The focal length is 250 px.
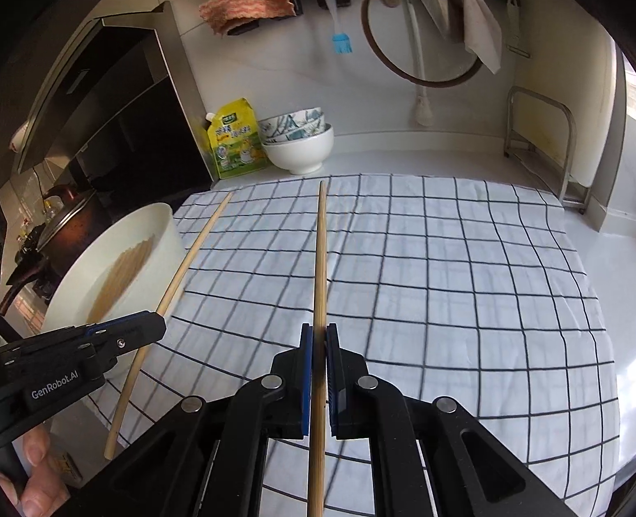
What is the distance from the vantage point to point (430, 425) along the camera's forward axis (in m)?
0.06

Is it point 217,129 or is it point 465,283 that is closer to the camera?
point 465,283

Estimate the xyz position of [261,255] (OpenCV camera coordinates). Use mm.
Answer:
(-69, -4, 305)

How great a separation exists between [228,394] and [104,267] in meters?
0.38

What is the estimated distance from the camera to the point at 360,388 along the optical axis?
2.88 inches

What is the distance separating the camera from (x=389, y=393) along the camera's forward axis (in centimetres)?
6.9

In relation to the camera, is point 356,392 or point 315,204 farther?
point 315,204

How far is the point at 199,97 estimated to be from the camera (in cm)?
45.8

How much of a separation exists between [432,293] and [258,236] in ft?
0.77

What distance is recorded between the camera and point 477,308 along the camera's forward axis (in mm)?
191

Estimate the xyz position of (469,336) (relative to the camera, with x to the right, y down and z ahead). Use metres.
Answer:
(0.126, 0.063, 0.175)

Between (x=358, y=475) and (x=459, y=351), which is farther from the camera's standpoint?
(x=459, y=351)

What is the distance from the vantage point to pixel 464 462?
39 millimetres

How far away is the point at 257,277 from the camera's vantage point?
0.28 m

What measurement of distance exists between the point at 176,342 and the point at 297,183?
297 millimetres

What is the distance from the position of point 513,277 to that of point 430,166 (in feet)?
0.91

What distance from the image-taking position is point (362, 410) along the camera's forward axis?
2.67 inches

